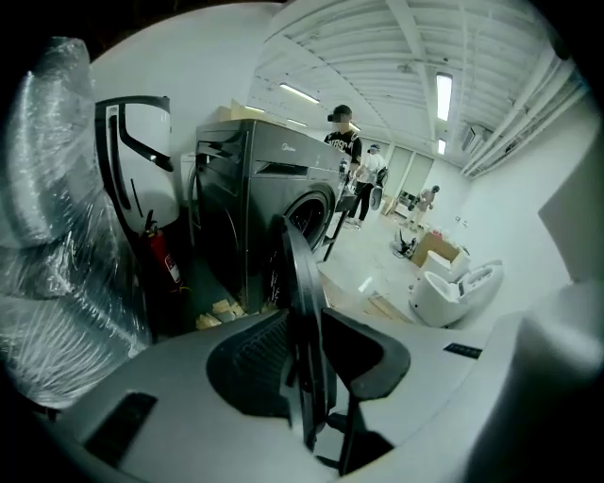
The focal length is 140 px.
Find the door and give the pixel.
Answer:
[300, 284]

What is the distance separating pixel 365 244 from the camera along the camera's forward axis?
2345 mm

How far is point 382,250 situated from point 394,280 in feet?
2.467

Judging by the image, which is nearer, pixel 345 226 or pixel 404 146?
pixel 345 226

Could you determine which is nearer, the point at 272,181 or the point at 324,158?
the point at 272,181

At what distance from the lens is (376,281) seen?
1.594m

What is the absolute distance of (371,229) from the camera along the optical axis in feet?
9.871

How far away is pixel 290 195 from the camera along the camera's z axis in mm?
426

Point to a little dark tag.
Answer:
(462, 350)

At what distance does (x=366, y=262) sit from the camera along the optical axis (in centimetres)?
188.7

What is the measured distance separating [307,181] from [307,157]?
3.17 inches

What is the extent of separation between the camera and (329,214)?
2.533 feet

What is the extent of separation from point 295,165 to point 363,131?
21.244 feet

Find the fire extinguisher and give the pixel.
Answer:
(168, 259)

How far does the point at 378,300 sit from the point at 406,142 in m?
5.938

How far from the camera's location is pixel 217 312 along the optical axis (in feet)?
2.084

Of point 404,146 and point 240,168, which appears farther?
point 404,146

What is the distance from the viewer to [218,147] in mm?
357

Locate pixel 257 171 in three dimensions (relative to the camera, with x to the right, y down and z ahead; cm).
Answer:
(-10.8, -16.3, 30.8)

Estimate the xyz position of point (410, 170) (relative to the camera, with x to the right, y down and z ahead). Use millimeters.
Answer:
(4053, -2658, 4345)
